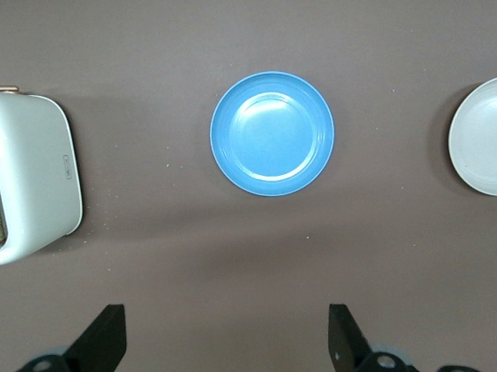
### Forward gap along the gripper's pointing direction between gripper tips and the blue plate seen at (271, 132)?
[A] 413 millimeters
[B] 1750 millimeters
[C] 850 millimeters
A

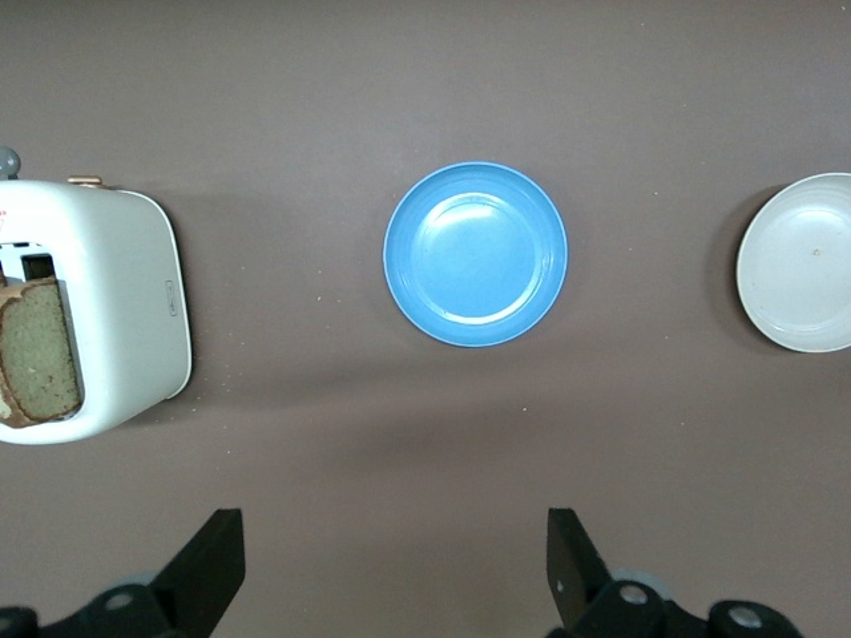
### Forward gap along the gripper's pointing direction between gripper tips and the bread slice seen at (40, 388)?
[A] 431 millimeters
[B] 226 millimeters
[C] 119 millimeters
B

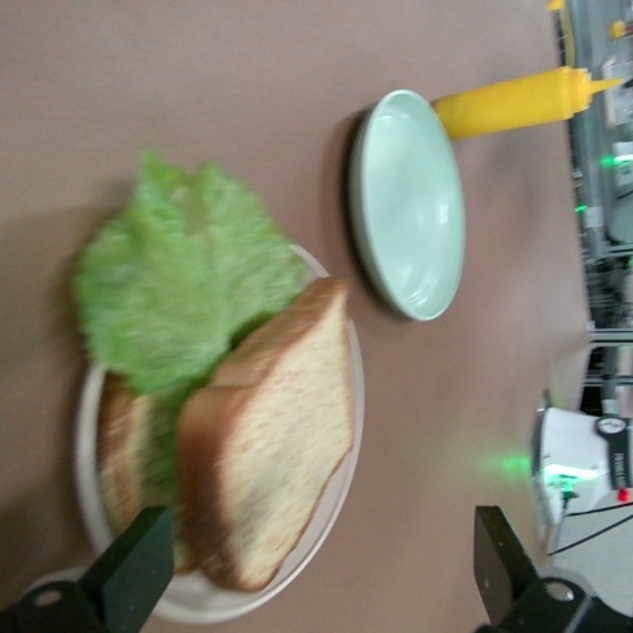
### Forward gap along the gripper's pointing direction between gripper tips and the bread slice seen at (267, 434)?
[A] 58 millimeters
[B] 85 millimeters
A

